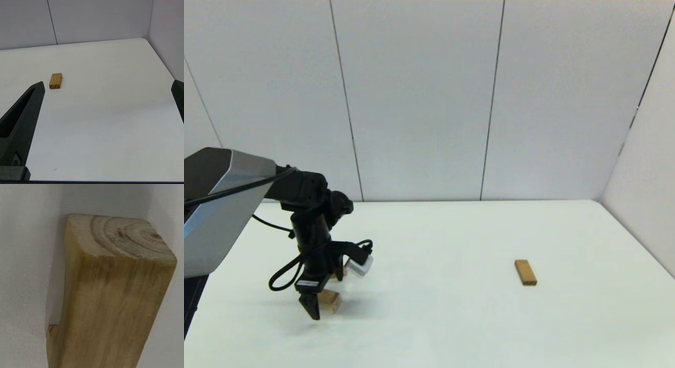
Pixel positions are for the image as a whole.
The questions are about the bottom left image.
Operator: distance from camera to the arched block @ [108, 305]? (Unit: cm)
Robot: 11 centimetres
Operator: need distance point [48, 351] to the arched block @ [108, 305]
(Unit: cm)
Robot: 5 centimetres
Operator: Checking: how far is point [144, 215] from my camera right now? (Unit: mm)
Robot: 129 millimetres
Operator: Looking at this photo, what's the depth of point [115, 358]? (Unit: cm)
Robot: 12 centimetres
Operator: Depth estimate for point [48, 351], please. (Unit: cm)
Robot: 14 centimetres
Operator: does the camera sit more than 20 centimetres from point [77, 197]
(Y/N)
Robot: N
